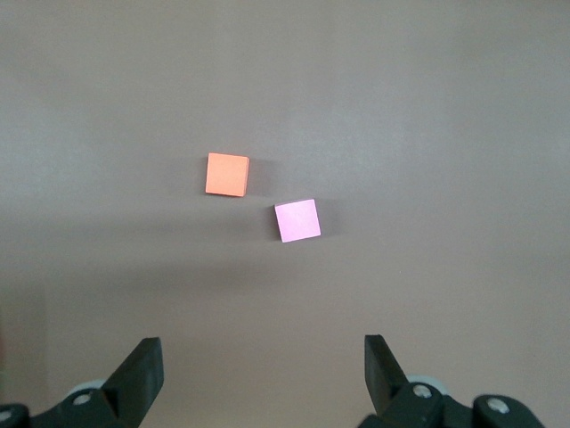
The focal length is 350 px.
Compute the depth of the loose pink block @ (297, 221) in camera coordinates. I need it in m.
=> 0.54 meters.
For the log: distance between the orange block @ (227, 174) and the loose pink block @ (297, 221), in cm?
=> 13 centimeters.
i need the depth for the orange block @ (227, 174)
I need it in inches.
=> 21 inches.
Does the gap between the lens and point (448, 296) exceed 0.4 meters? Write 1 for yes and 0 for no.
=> 1
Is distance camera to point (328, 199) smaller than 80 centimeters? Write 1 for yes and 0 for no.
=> 1
